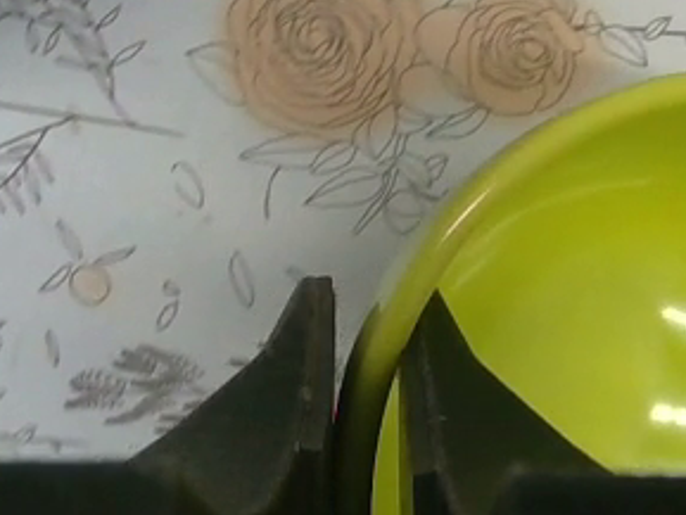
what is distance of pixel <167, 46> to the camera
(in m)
0.197
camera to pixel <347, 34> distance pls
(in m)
0.193
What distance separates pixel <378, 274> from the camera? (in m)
0.210
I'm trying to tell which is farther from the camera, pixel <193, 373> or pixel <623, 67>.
pixel <193, 373>
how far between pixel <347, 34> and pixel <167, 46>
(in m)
0.038
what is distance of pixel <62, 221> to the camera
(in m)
0.211
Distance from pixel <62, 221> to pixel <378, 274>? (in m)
0.071
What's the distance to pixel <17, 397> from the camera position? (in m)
0.226
